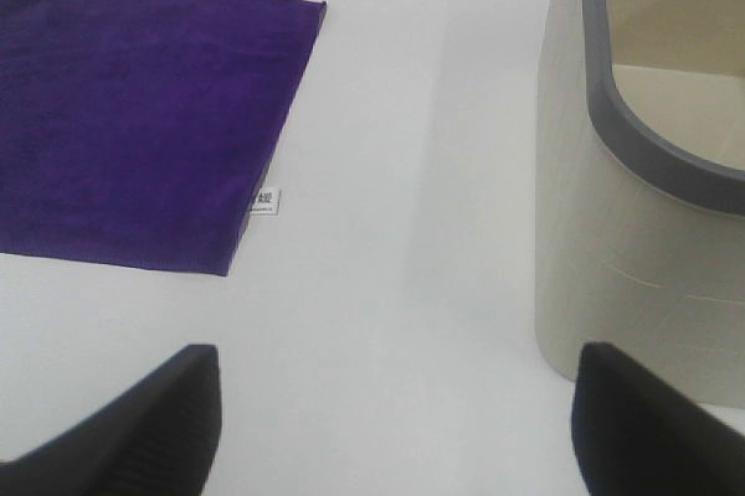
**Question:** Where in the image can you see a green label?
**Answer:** no green label visible

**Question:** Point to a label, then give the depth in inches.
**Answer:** (262, 200), 19in

